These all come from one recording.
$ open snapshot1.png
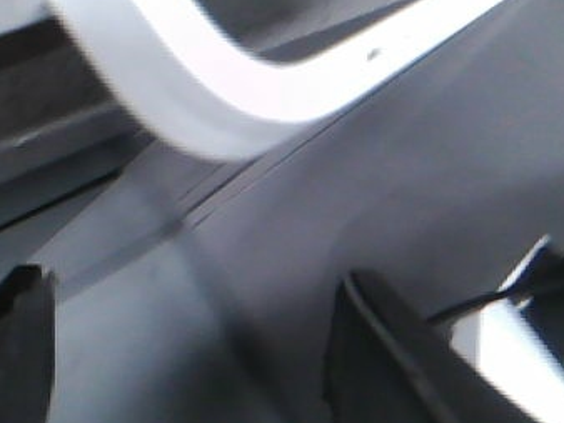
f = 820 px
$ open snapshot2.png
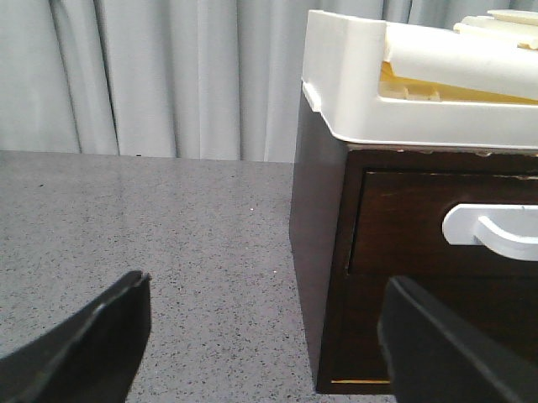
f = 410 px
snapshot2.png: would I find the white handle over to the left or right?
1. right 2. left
1

